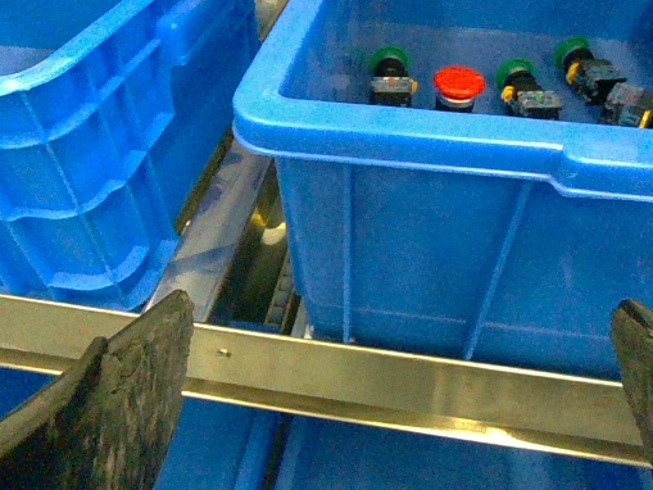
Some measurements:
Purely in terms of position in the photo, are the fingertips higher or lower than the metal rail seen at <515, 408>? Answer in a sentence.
In the photo, the fingertips appear higher than the metal rail seen at <515, 408>.

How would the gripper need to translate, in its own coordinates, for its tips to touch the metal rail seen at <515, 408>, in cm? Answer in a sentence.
To touch the metal rail seen at <515, 408>, the robot must shift its gripper 8 cm right, 16 cm down and 10 cm forward.

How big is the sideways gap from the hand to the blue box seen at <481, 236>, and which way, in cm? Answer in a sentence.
The left/right displacement of the blue box seen at <481, 236> relative to the tool tip is 5 cm right.

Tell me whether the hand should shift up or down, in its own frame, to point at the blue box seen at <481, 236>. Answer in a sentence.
For pointing at the blue box seen at <481, 236>, the required vertical shift in the gripper's frame is down.

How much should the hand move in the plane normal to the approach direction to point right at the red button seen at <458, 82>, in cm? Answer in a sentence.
The in-plane displacement from the gripper axis to the red button seen at <458, 82> amounts to 8 cm right and 5 cm down.

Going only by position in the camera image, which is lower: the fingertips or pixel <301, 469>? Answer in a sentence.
In the camera image, pixel <301, 469> appears lower than the fingertips.

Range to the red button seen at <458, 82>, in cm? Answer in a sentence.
The red button seen at <458, 82> lies at roughly 41 cm from the camera.

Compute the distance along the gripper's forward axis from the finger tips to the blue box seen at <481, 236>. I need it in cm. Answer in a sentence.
Moving straight along its axis, the tool tip reaches the level of the blue box seen at <481, 236> after 10 cm.

